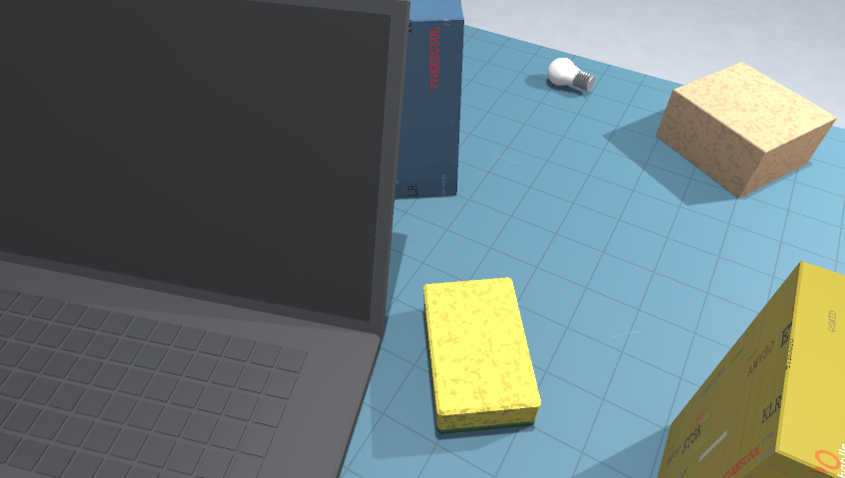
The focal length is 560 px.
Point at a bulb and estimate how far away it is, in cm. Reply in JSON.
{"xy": [569, 75], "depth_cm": 58.0}
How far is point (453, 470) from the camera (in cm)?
34.4
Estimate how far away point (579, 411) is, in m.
0.366
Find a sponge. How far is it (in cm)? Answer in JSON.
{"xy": [478, 357], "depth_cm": 35.8}
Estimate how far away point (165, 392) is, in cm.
36.6
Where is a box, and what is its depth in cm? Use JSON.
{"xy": [742, 127], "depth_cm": 46.8}
